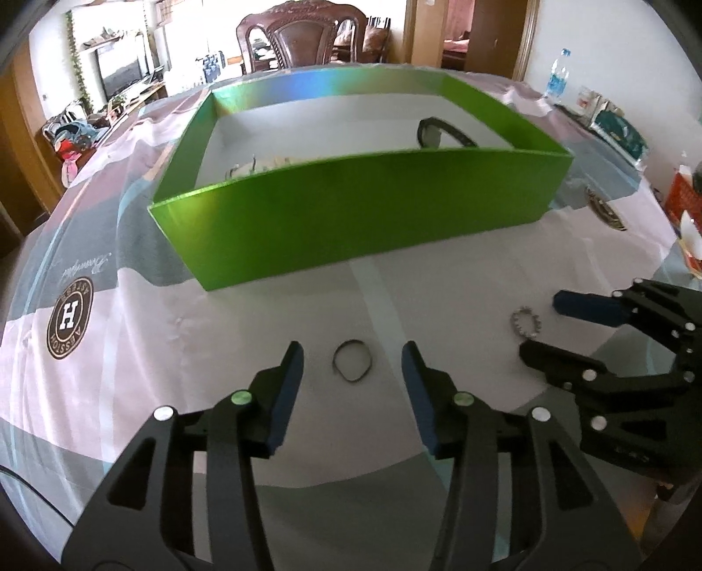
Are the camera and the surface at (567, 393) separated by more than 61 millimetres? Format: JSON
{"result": true}
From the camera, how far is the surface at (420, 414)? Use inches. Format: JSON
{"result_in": 3.2}
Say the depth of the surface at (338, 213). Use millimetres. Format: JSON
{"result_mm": 132}
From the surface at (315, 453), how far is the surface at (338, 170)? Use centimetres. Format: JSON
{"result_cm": 12.7}
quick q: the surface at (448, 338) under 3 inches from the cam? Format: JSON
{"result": false}
